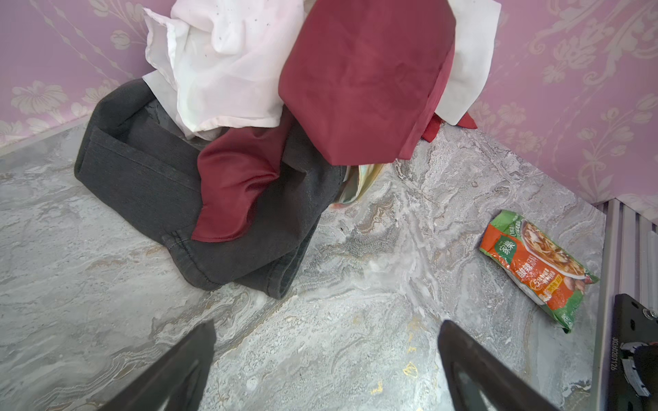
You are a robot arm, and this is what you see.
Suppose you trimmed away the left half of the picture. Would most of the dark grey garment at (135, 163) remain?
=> no
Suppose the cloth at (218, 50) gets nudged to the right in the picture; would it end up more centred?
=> yes
